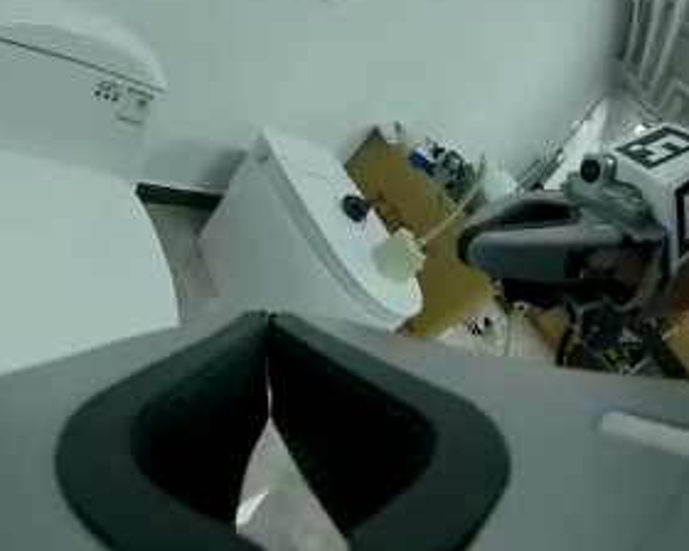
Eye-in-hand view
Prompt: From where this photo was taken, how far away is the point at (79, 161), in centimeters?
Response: 56.2 centimeters

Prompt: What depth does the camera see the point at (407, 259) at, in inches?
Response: 42.2 inches

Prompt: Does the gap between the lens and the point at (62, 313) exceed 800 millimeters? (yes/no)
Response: No

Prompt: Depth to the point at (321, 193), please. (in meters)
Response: 1.129 meters

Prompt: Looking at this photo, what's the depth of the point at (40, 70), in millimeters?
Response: 404 millimeters

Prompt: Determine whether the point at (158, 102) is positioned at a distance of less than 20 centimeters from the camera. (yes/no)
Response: No

